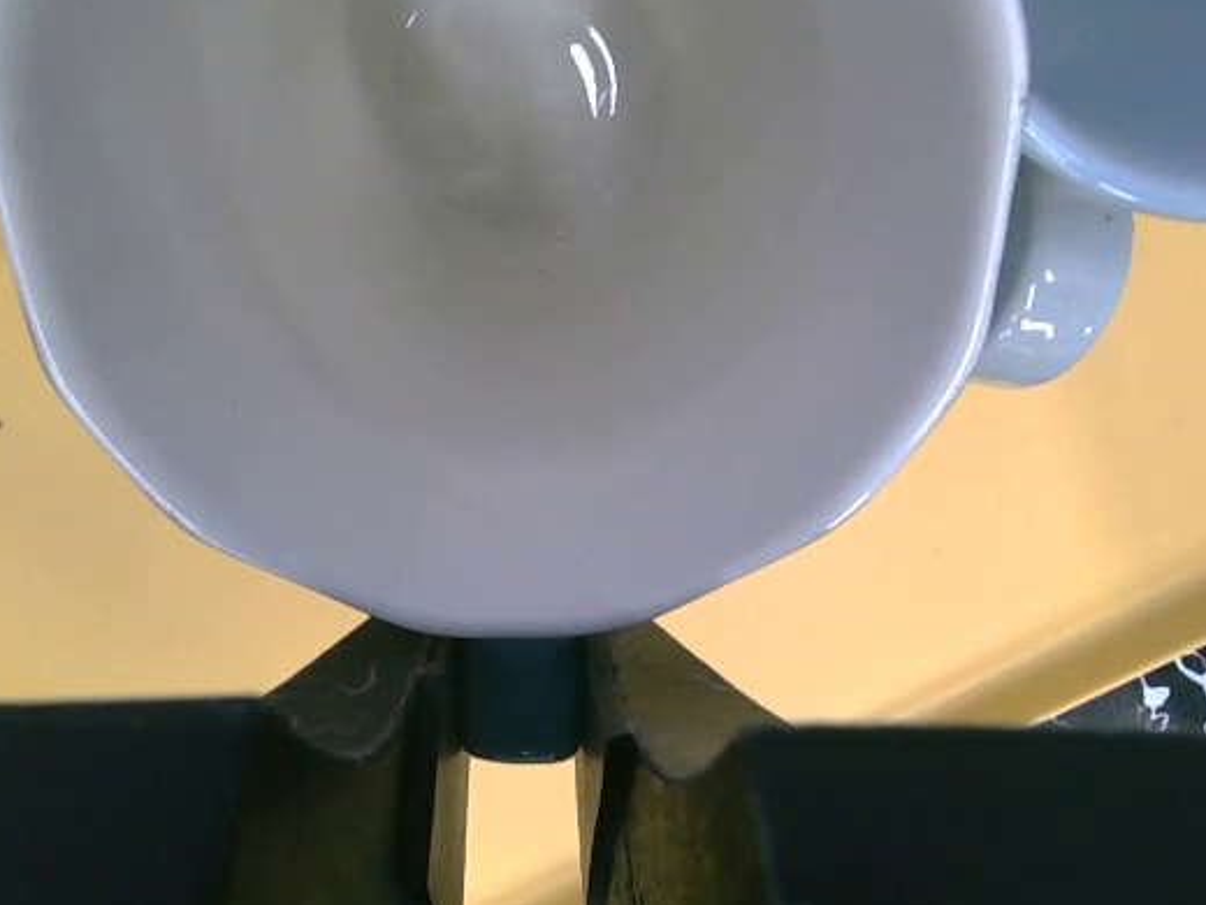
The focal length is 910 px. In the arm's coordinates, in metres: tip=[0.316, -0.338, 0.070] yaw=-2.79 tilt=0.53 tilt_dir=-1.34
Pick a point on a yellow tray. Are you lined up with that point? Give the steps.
Yellow tray: at (1081, 527)
Where the gripper would land: (529, 561)
Error right in the image ≈ 0.135 m
Error up in the image ≈ -0.020 m (measured parallel to the ground, though from here the point appears above the landing spot)
Image right, in the arm's axes = (cos(yaw), sin(yaw)) = (cos(-2.79), sin(-2.79)) = (-0.939, -0.344)
Image up, in the arm's axes = (-sin(yaw), cos(yaw)) = (0.344, -0.939)
Move = error right × image right + error up × image up = 0.135 × (-0.939, -0.344) + (-0.020) × (0.344, -0.939) = (-0.134, -0.028) m
Goal = tip + move = (0.316, -0.338) + (-0.134, -0.028) = (0.182, -0.366) m
Length of the move = √((-0.134)² + (-0.028)²) = 0.137 m
Lined up (within 0.02 m)? 0.137 ≥ 0.02, so no
